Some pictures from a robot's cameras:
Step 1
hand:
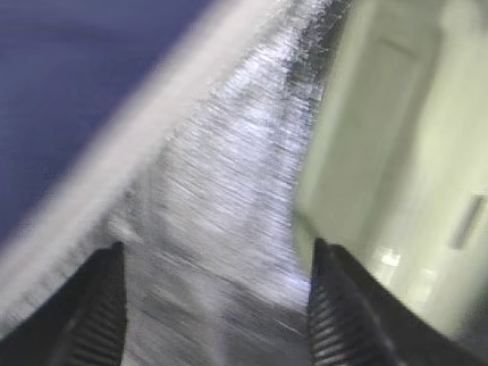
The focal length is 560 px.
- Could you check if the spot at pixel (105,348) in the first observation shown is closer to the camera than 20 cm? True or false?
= true
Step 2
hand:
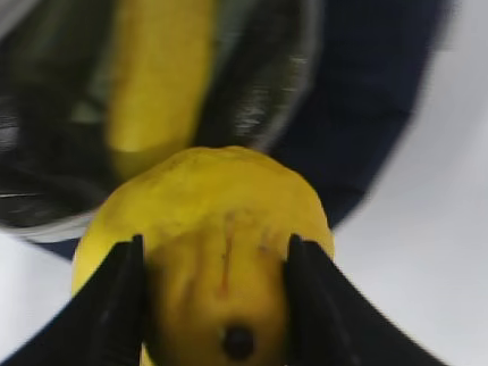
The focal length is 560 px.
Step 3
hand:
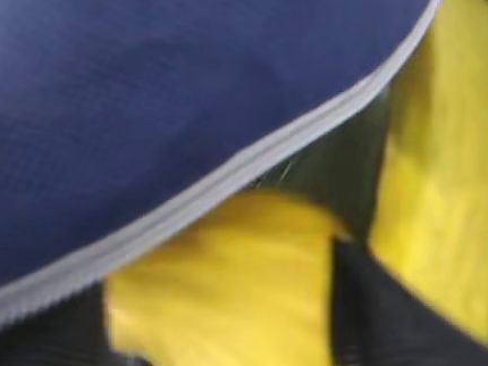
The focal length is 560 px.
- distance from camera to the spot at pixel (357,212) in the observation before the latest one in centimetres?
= 28.6
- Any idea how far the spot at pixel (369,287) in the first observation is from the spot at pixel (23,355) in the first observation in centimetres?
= 5.6
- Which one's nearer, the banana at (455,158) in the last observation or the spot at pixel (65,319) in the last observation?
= spot at pixel (65,319) in the last observation
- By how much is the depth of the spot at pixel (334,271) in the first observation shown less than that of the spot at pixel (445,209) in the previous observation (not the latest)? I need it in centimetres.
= 16.3
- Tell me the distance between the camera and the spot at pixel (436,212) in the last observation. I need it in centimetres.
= 16.4
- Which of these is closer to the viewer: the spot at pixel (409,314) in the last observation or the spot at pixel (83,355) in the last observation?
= spot at pixel (409,314) in the last observation
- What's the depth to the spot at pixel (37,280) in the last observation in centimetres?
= 7.8
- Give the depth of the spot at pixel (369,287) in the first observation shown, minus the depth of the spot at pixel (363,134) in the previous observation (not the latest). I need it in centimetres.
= -14.7
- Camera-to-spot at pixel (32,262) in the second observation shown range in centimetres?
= 37.4
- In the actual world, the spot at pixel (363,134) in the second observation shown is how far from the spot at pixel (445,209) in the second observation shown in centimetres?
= 6.0
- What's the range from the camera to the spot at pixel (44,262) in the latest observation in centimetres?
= 7.8
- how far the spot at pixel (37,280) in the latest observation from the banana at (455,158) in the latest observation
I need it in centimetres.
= 12.7
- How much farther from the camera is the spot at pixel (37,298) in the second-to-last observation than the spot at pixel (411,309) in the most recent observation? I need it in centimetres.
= 28.2
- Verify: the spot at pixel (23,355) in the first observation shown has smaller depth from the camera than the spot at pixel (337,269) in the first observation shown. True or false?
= true
